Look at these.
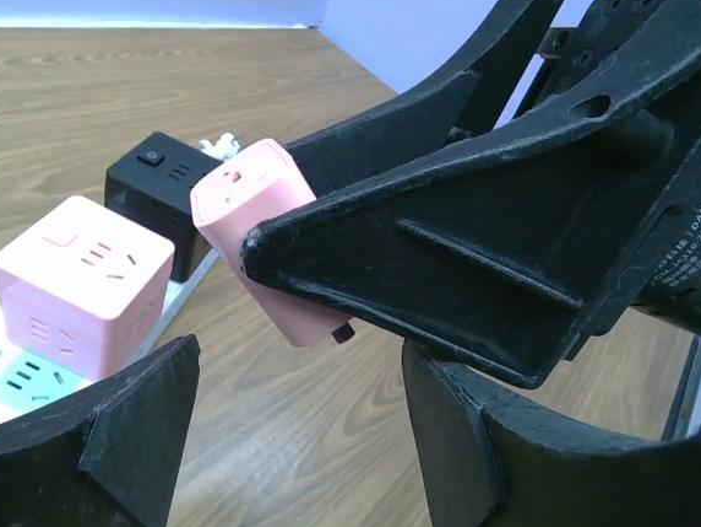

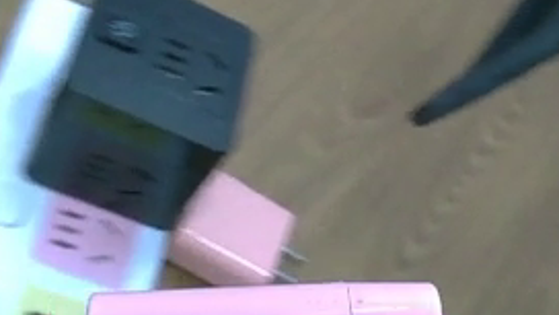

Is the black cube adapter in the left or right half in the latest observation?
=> left
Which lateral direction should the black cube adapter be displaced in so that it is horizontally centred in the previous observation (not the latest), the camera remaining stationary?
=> right
